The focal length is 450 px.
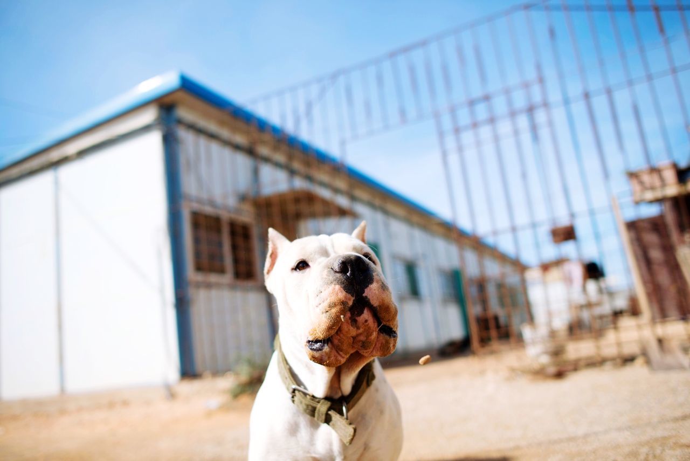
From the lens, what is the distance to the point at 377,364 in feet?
8.03

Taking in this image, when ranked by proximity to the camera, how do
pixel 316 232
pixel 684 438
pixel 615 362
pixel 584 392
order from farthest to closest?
1. pixel 316 232
2. pixel 615 362
3. pixel 584 392
4. pixel 684 438

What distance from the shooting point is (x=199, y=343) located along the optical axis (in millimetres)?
7898

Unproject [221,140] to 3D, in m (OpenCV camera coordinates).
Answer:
(-2.65, -1.92, 9.55)

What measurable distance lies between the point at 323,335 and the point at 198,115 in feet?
28.1

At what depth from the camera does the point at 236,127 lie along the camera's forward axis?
32.5 ft

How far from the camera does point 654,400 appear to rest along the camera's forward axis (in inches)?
141

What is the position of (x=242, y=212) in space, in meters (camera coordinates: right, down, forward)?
(-2.23, -0.39, 9.74)

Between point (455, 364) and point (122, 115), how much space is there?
27.9ft

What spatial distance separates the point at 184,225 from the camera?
820 cm

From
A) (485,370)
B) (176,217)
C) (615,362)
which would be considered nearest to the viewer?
(615,362)

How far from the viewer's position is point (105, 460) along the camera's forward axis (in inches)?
157

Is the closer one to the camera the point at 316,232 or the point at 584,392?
the point at 584,392

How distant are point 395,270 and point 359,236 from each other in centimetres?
1278

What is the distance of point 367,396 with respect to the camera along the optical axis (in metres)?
2.08

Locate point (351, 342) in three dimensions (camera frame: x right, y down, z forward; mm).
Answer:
(26, 430, 1718)

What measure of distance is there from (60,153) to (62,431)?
630 cm

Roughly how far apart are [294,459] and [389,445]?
0.45 metres

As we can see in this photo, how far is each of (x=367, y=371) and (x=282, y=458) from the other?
52 centimetres

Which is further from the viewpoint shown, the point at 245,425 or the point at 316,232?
the point at 316,232

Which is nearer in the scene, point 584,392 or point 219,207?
point 584,392

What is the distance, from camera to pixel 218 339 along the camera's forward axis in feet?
27.4

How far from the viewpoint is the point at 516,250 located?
6246 millimetres
